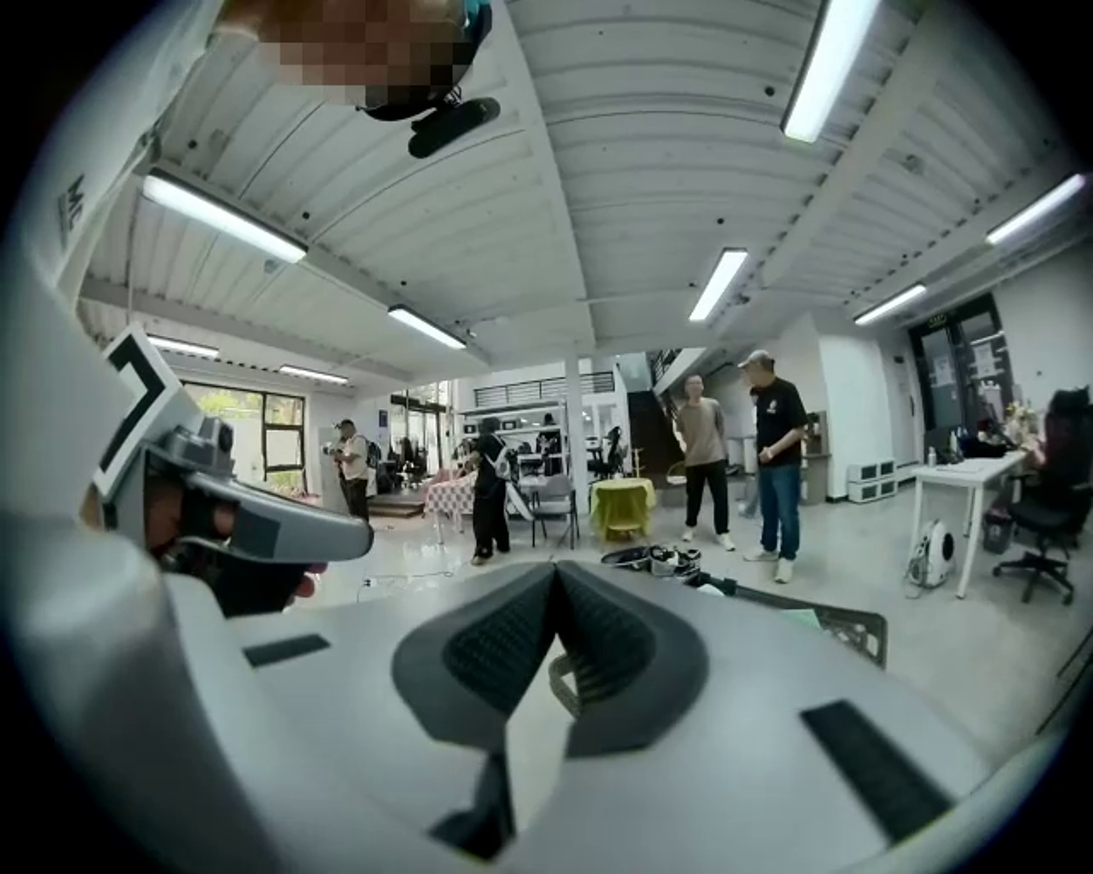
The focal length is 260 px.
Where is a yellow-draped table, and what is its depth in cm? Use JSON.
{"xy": [625, 509], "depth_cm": 263.7}
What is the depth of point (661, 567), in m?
1.840
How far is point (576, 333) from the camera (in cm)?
390.2
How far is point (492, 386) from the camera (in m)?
5.251
